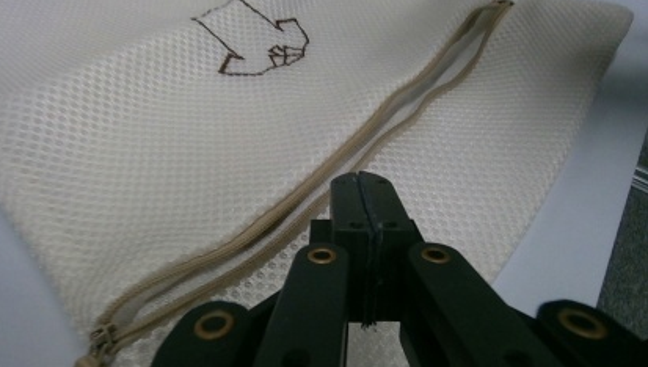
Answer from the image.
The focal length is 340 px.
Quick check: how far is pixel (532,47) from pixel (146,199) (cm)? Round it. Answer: About 20 centimetres
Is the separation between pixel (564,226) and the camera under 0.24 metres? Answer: Yes
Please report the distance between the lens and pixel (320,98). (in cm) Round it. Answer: About 16 centimetres
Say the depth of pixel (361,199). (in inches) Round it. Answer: About 4 inches
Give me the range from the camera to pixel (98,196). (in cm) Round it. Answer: About 13 centimetres
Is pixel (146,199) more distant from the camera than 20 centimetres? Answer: No
